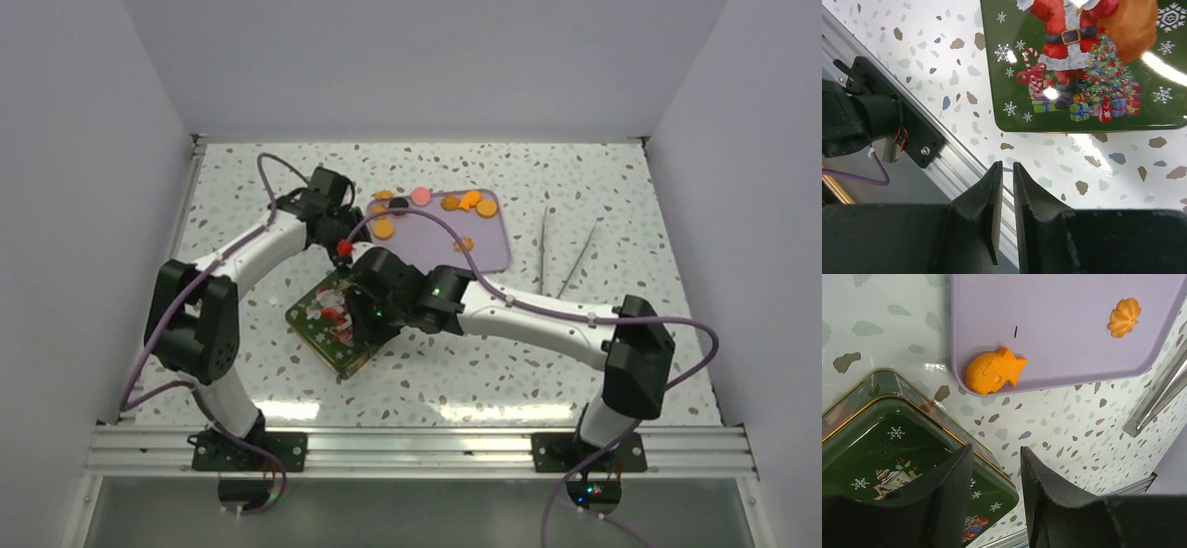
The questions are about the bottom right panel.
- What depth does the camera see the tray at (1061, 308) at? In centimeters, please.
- 21.3 centimeters
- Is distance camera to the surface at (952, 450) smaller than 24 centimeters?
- Yes
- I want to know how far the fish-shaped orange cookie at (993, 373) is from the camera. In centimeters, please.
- 18.9 centimeters
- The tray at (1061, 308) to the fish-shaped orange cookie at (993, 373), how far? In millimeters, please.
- 96 millimeters
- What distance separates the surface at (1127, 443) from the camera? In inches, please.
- 18.4 inches
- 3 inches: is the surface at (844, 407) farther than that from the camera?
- Yes
